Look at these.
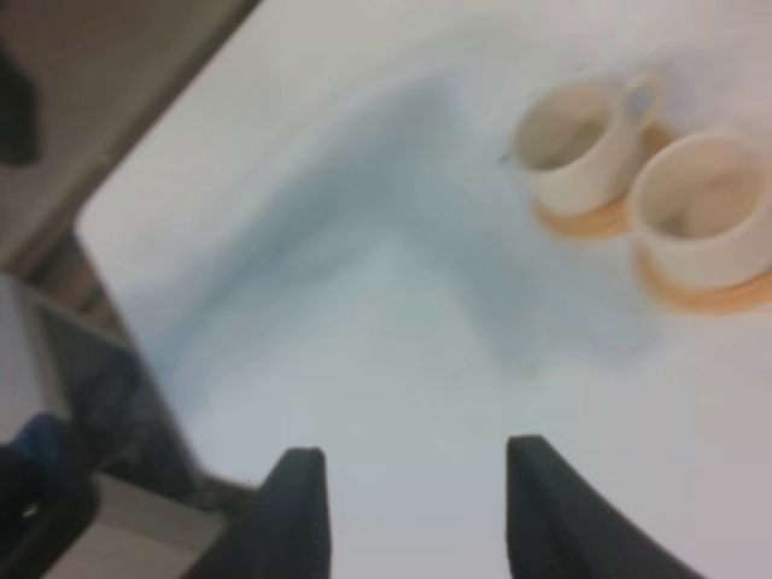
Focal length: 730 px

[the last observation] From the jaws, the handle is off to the right as seen in the photo.
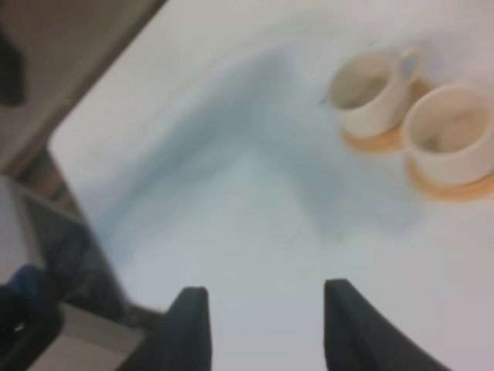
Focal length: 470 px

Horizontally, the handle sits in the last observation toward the right.
